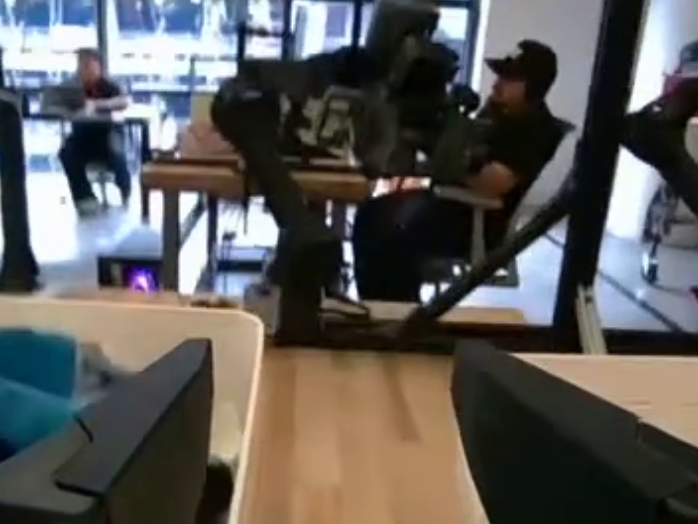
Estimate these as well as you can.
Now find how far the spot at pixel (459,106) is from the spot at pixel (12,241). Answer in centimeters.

Estimated: 290.6cm.

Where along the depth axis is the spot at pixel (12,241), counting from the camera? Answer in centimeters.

That's 295.2cm.

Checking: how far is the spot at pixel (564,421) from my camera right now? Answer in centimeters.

The depth is 7.8cm.

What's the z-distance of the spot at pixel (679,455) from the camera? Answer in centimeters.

Approximately 7.1cm.

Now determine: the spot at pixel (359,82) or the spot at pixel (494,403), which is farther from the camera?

The spot at pixel (359,82) is deeper.

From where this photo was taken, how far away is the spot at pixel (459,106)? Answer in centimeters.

About 62.3cm.

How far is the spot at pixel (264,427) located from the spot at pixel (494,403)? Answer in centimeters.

56.9cm or so.

